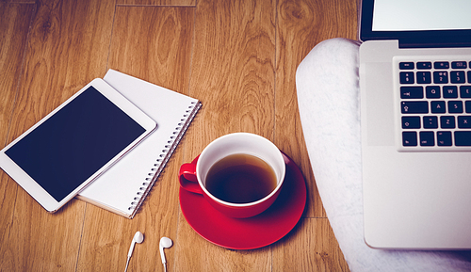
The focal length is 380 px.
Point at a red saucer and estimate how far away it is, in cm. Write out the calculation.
Position in the image: (249, 226)
Opposite edges: (191, 227), (305, 203)
Apparent size = sqrt((305 - 191)**2 + (227 - 203)**2) = 116 px
Real size ~ 13.9 cm
Distance from the camera = focal length * real size / apparent size = 380 * 13.9 / 116 = 45.5 cm
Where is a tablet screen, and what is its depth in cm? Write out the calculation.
Position in the image: (74, 143)
Opposite edges: (26, 172), (125, 113)
Apparent size = sqrt((125 - 26)**2 + (172 - 113)**2) = 115 px
Real size ~ 16.3 cm
Distance from the camera = focal length * real size / apparent size = 380 * 16.3 / 115 = 53.9 cm
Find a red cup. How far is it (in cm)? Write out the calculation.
Position in the image: (223, 151)
Opposite edges: (179, 179), (284, 163)
Apparent size = sqrt((284 - 179)**2 + (179 - 163)**2) = 106 px
Real size ~ 12.1 cm
Distance from the camera = focal length * real size / apparent size = 380 * 12.1 / 106 = 43.4 cm
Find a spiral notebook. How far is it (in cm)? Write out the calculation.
Position in the image: (148, 152)
Opposite edges: (114, 211), (167, 88)
Apparent size = sqrt((167 - 114)**2 + (211 - 88)**2) = 134 px
Real size ~ 18.6 cm
Distance from the camera = focal length * real size / apparent size = 380 * 18.6 / 134 = 52.7 cm
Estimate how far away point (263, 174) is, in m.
0.46
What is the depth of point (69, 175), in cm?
52.1
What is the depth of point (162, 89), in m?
0.57
